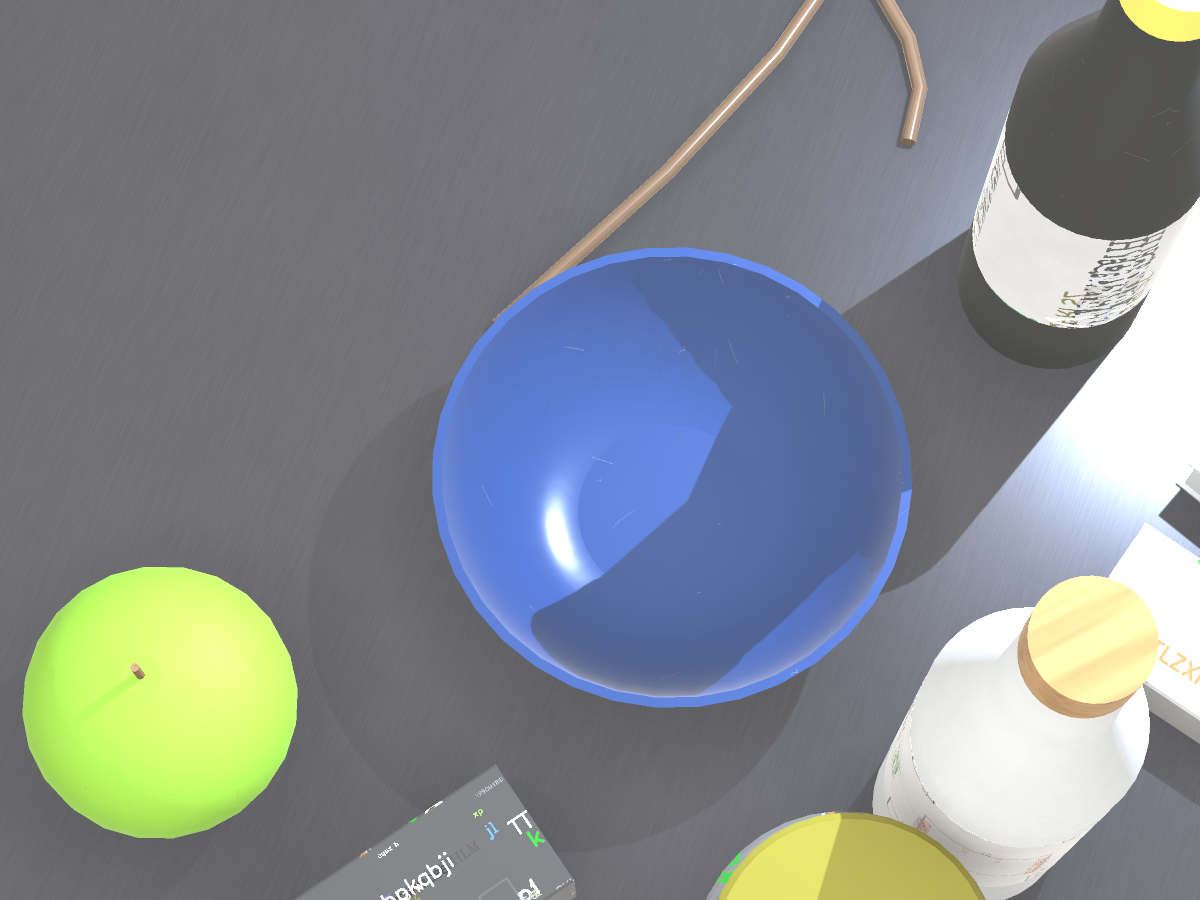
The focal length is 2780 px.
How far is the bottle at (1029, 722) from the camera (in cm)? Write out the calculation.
Actual size ≈ 5.9 cm
Edges: (939, 653), (1124, 794)
Apparent size = √((1124 − 939)² + (794 − 653)²) = 233 px
Depth = focal length × actual size / apparent size = 2780 × 5.9 / 233 = 70.4 cm
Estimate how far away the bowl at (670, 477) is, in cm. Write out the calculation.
Actual size ≈ 14.4 cm
Edges: (433, 477), (911, 477)
Apparent size = 911 − 433 = 478 px
Depth = focal length × actual size / apparent size = 2780 × 14.4 / 478 = 83.7 cm
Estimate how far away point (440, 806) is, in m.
0.821
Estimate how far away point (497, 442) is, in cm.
86.8
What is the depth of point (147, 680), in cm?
79.2
